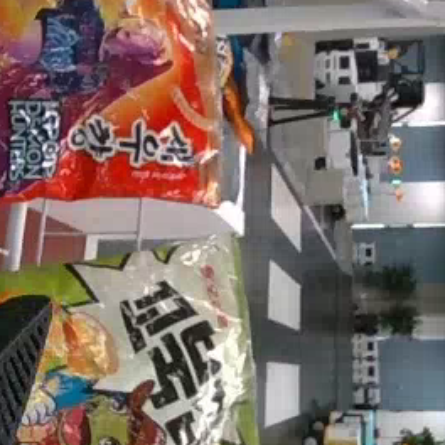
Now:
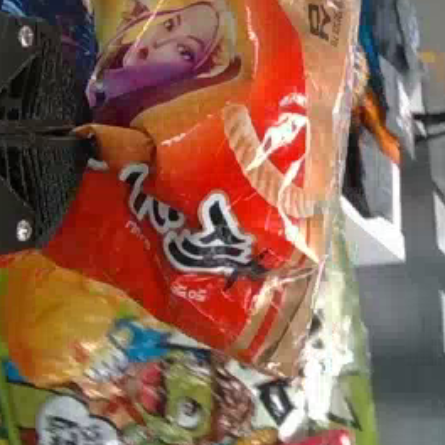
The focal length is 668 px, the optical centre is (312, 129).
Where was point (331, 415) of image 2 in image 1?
[223, 441]
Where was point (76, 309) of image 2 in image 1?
hidden
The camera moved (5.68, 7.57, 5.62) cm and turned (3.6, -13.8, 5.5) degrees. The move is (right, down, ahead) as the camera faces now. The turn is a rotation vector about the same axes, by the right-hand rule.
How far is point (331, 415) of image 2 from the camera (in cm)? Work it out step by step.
Match in image 1: (223, 441)
Lens distortion: too large to triangulate
Estimated depth ≈ 36.7 cm
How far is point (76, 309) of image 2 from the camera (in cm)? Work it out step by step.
Match in image 1: hidden, so can't triangulate
Estimated depth ≈ 33.1 cm
